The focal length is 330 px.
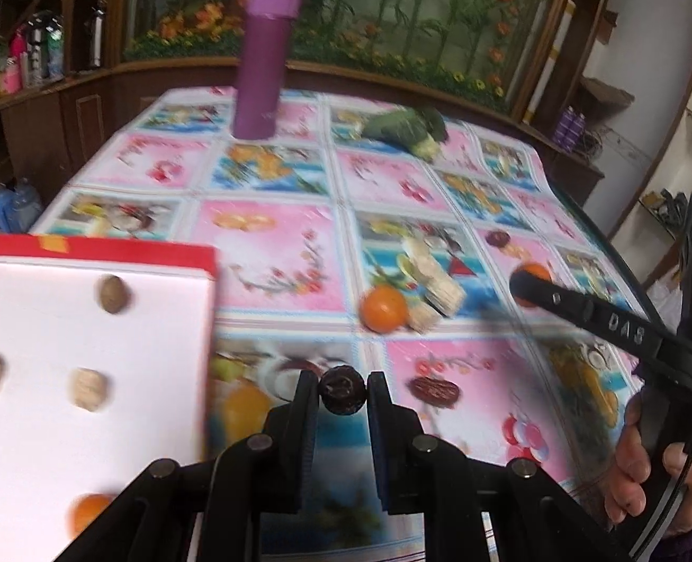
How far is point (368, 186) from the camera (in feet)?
1.183

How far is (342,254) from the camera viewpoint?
26.8cm

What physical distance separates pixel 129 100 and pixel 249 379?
55.66 inches

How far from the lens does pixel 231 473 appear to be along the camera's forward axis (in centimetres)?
6.4

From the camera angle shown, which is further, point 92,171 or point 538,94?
point 538,94

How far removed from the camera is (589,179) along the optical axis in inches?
50.97

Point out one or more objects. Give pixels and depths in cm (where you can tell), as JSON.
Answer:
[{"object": "red box", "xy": [80, 248], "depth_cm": 17.4}, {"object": "purple flask", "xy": [267, 60], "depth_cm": 32.2}, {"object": "red date", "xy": [434, 391], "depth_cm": 19.3}, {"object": "dark date", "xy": [342, 388], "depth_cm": 11.5}, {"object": "orange", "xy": [89, 515]}]

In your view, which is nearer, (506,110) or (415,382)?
(415,382)

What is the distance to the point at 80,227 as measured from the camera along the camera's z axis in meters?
0.215

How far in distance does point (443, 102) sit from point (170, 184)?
1.240 m

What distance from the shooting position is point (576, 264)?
372mm

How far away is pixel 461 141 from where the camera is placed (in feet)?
1.787

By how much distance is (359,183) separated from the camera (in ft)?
1.190

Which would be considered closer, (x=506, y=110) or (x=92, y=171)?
(x=92, y=171)

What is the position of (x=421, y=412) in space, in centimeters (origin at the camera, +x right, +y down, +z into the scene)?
(4.6, 7.9, 18.2)

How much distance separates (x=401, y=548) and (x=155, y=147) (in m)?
0.457

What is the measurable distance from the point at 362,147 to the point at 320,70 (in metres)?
0.854

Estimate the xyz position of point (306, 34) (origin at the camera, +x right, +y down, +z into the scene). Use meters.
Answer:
(-0.151, -0.981, 1.018)
